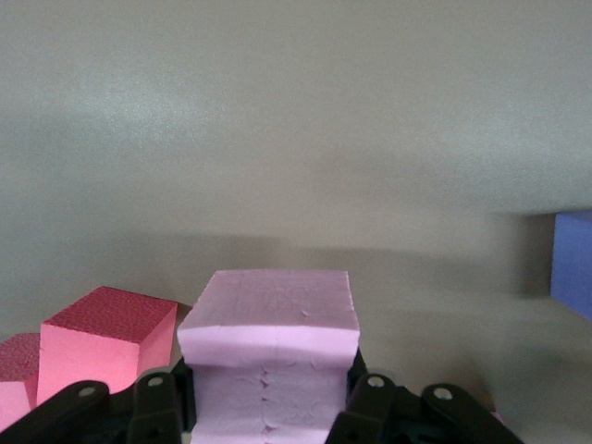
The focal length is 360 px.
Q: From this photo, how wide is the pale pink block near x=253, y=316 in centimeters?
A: Around 6.1 cm across.
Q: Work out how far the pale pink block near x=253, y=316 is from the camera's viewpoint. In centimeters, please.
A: Roughly 12.7 cm from the viewpoint.
